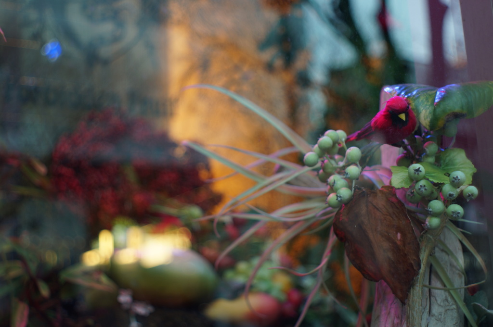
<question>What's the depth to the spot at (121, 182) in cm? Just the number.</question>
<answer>79.9</answer>
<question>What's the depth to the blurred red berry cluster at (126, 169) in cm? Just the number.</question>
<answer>80.7</answer>
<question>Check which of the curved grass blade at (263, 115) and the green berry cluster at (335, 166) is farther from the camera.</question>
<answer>curved grass blade</answer>
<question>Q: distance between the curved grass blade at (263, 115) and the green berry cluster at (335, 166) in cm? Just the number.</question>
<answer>12.6</answer>
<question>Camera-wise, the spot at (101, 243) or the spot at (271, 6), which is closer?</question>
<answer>spot at (101, 243)</answer>
